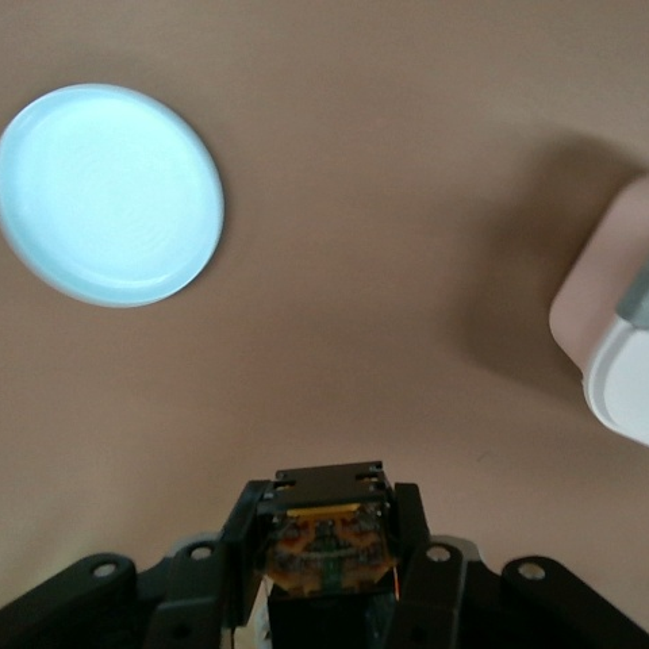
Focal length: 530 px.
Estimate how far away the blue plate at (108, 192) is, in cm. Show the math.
Real size ≈ 19.1 cm
Edge pixels: (37, 275), (177, 115)
Apparent size = sqrt((177 - 37)^2 + (275 - 115)^2) = 213 px
Distance = focal length * real size / apparent size = 530 * 19.1 / 213 = 47.5 cm
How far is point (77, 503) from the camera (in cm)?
58.6
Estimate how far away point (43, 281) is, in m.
0.49
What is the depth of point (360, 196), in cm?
48.7
